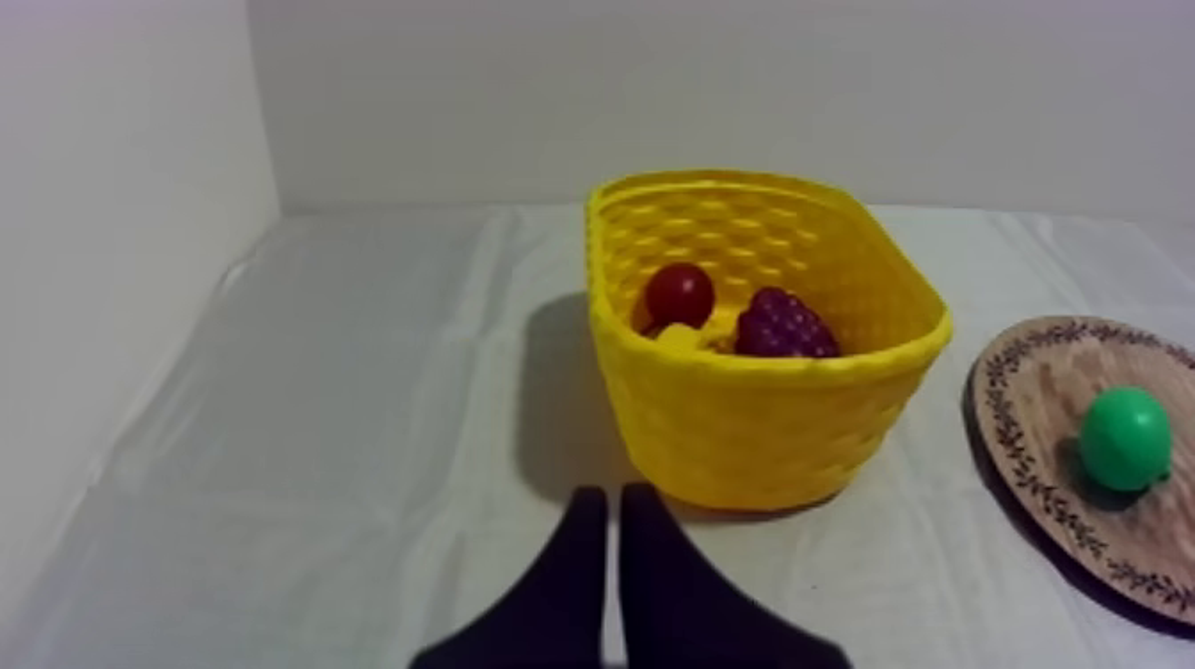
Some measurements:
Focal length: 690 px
1. Which word should go in the gap of 'in real life, the basket at pixel (x=753, y=431) is ___ than the small red fruit at pixel (x=678, y=294)', smaller or bigger?
A) smaller
B) bigger
B)
2. Claim one says the small red fruit at pixel (x=678, y=294) is the smaller object; claim two says the basket at pixel (x=753, y=431) is the smaller object. Which is right, claim two or claim one?
A) claim one
B) claim two
A)
